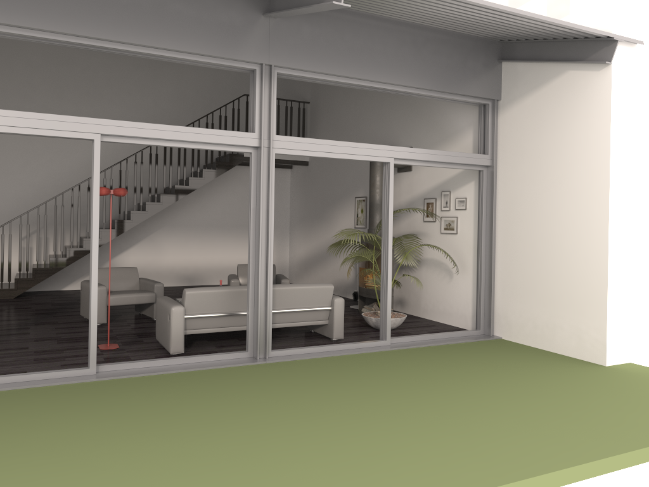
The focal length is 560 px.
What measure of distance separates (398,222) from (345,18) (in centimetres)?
396

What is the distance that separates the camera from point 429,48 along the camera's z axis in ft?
22.1

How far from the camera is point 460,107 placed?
798 cm

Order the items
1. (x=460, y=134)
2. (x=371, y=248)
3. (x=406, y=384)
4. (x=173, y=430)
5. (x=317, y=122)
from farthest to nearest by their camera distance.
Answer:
1. (x=317, y=122)
2. (x=371, y=248)
3. (x=460, y=134)
4. (x=406, y=384)
5. (x=173, y=430)

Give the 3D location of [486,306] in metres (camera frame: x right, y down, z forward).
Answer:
(2.11, 1.10, 7.32)

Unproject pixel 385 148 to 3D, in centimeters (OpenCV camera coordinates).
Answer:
(70, -86, 653)

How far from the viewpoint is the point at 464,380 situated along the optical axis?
525 cm

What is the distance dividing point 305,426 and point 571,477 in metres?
1.74

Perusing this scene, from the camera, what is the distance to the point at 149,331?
7201 mm

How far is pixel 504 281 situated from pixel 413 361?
1.97 m

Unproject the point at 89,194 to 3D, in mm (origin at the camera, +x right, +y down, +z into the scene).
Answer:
(-4354, -496, 10413)

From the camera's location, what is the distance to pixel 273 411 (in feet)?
14.1

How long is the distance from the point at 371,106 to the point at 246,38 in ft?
15.5

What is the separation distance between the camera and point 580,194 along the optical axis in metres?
6.18

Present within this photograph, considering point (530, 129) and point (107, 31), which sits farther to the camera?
point (530, 129)

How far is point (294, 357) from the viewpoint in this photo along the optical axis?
5924mm

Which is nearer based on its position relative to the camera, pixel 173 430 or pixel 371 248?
pixel 173 430

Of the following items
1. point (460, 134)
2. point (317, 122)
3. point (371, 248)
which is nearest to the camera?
point (460, 134)

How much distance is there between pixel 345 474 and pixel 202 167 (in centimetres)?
990

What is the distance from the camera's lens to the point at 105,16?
16.7 feet

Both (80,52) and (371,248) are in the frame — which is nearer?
(371,248)

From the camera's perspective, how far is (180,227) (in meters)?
12.2

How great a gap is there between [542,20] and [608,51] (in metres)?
1.02
